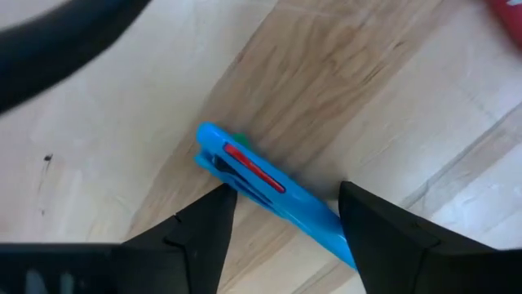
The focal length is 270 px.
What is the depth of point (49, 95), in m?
0.091
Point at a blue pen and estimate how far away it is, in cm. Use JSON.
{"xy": [268, 192], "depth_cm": 9.7}
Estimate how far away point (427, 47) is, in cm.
8.1
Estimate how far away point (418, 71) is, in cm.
8.4
